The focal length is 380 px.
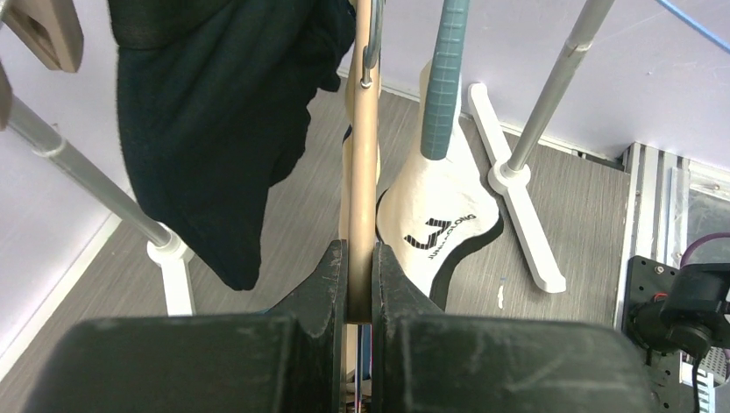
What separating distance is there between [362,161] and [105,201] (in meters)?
0.356

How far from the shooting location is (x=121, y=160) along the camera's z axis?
22.06 inches

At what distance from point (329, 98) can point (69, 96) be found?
0.367 metres

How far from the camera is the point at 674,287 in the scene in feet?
1.400

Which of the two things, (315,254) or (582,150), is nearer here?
(315,254)

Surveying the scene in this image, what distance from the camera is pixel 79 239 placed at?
53.2cm

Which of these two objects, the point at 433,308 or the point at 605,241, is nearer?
the point at 433,308

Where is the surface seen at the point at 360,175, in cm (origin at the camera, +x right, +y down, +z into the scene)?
(-0.2, -1.1, 13.7)

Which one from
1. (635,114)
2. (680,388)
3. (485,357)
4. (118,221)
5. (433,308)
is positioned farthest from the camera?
(635,114)

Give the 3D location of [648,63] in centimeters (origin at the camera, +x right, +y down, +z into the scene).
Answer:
(39.6, -20.0, 52.7)

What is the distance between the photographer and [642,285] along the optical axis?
0.527 m

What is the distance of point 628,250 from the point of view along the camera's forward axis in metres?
0.557

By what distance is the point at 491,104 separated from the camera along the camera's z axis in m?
0.645

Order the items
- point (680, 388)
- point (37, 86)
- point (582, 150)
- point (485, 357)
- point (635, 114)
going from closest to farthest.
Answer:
point (485, 357) < point (37, 86) < point (680, 388) < point (635, 114) < point (582, 150)

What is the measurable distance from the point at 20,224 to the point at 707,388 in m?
0.877

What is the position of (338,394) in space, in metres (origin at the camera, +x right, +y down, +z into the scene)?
(-0.004, 0.030, 0.061)

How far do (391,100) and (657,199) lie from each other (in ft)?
1.501

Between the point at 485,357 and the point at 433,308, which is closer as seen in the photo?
the point at 485,357

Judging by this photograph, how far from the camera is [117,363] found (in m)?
0.031

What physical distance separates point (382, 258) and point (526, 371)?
0.090 m

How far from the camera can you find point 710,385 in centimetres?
48.2

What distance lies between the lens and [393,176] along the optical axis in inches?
23.65

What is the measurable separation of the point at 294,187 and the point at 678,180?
0.618 m
